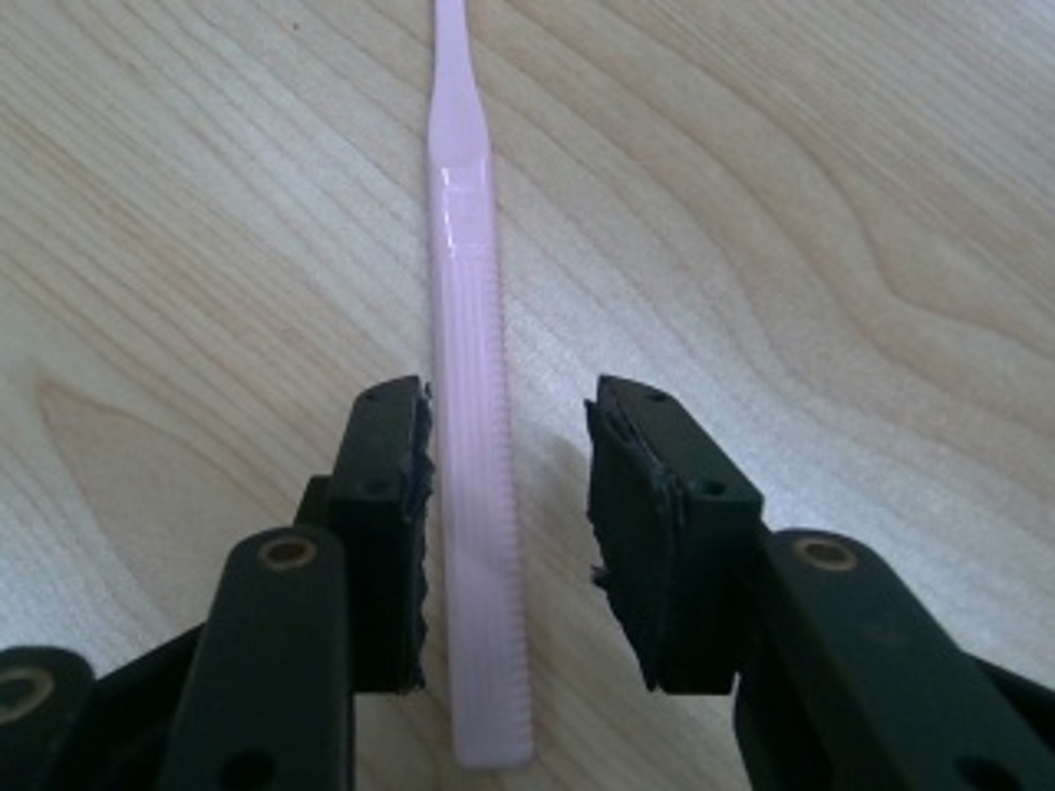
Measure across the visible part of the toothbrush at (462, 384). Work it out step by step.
Physical size ≈ 1.3 cm
Opposite edges: (438, 386), (507, 381)
Size in the image = √((507 - 438)² + (386 - 381)²) = 69 px
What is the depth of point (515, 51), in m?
0.146
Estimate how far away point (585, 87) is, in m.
0.144
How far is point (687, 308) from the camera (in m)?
0.133
